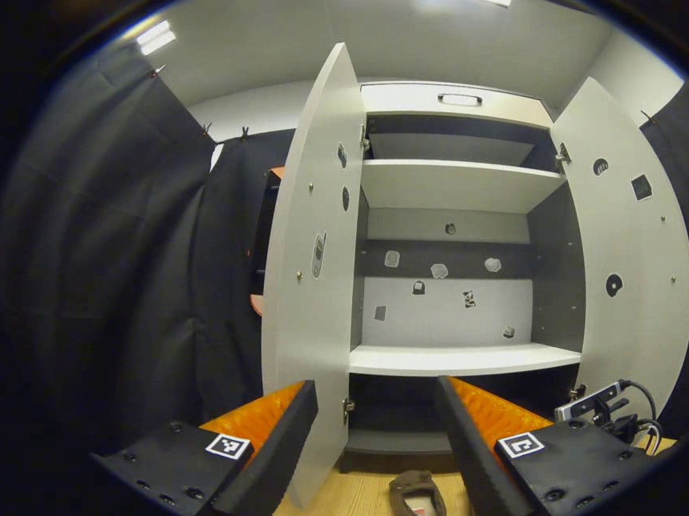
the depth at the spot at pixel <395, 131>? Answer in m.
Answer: 0.645m.
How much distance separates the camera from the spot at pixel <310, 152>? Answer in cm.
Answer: 26.3cm.
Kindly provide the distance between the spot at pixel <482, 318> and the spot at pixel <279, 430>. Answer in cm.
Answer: 71.4cm.
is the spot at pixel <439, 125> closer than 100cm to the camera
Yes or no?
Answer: Yes.
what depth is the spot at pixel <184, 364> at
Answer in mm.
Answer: 825mm.
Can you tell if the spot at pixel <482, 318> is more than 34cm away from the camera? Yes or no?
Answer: Yes.
